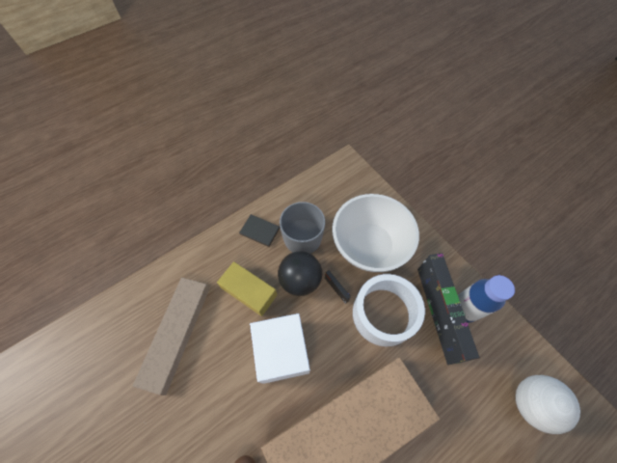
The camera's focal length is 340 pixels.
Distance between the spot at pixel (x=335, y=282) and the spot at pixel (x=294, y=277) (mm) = 68 mm
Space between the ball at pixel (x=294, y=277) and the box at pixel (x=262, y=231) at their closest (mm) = 48 mm
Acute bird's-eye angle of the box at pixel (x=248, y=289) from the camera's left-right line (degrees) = 34 deg
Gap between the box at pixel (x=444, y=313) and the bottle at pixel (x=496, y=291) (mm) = 13 mm
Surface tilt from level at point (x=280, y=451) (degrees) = 0 deg
